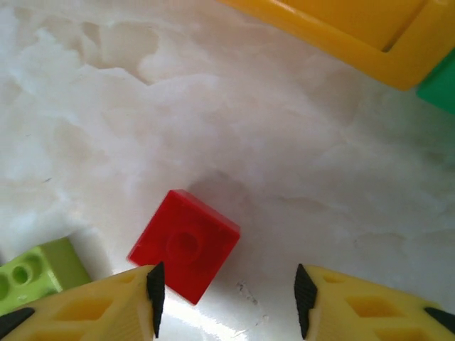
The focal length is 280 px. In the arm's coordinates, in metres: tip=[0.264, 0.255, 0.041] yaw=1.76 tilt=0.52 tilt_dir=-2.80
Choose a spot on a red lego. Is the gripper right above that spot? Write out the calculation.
Red lego: pixel (185, 245)
Where the gripper would land: (235, 256)
Error right in the image ≈ -0.019 m
Error up in the image ≈ 0.009 m
Image right, in the arm's axes = (cos(yaw), sin(yaw)) = (cos(1.76), sin(1.76)) = (-0.188, 0.982)
Image up, in the arm's axes = (-sin(yaw), cos(yaw)) = (-0.982, -0.188)
Move = error right × image right + error up × image up = -0.019 × (-0.188, 0.982) + 0.009 × (-0.982, -0.188) = (-0.005, -0.020) m
Target = tip + move = (0.264, 0.255) + (-0.005, -0.020) = (0.259, 0.235) m
Length of the move = √((-0.005)² + (-0.020)²) = 0.021 m
Lined up (within 0.02 m)? 0.021 ≥ 0.02, so no
